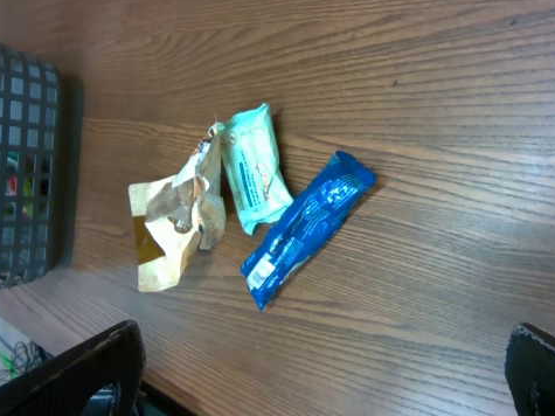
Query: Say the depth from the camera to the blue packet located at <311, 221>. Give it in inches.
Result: 13.9 inches
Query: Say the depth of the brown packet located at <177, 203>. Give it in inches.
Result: 16.4 inches
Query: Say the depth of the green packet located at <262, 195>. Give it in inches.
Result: 15.8 inches
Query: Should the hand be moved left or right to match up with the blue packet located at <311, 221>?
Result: Left
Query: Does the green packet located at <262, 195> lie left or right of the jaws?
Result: Left
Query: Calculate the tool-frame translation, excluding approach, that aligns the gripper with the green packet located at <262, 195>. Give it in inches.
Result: Left: 2.6 inches and down: 3.4 inches
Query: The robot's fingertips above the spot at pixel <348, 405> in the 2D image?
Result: Yes
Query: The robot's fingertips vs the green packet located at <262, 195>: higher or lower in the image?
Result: Lower
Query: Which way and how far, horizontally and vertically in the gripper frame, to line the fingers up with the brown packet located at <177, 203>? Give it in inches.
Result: Left: 6.4 inches and down: 4.0 inches
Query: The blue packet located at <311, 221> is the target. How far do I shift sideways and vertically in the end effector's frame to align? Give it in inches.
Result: Left: 0.5 inches and down: 3.6 inches
